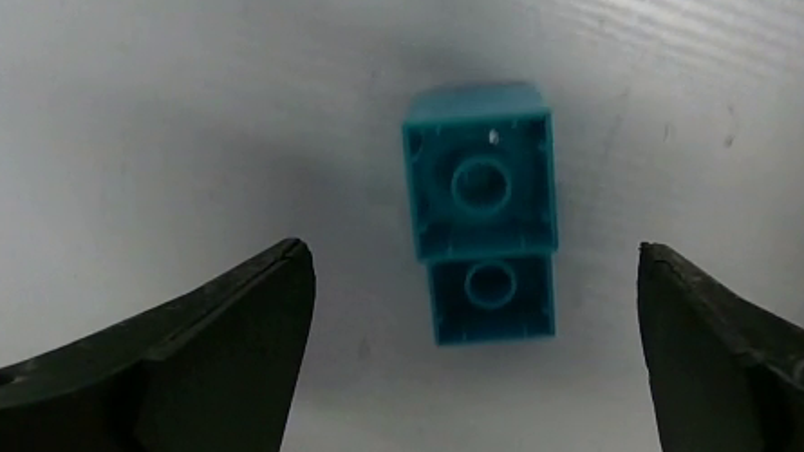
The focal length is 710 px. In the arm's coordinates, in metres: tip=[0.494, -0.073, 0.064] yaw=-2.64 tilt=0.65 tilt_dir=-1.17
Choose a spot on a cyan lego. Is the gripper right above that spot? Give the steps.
Cyan lego: pixel (481, 210)
Where the gripper would land: (471, 245)
Offset right in the image ~ 0.003 m
Offset up in the image ~ 0.009 m
Image right, in the arm's axes = (cos(yaw), sin(yaw)) = (cos(-2.64), sin(-2.64)) = (-0.877, -0.481)
Image up, in the arm's axes = (-sin(yaw), cos(yaw)) = (0.481, -0.877)
Move = offset right * image right + offset up * image up = 0.003 * (-0.877, -0.481) + 0.009 * (0.481, -0.877) = (0.002, -0.009) m
Goal = tip + move = (0.494, -0.073) + (0.002, -0.009) = (0.496, -0.082) m
Length of the move = sqrt(0.002**2 + (-0.009)**2) = 0.009 m
Lined up (within 0.02 m)? 0.009 < 0.02, so yes
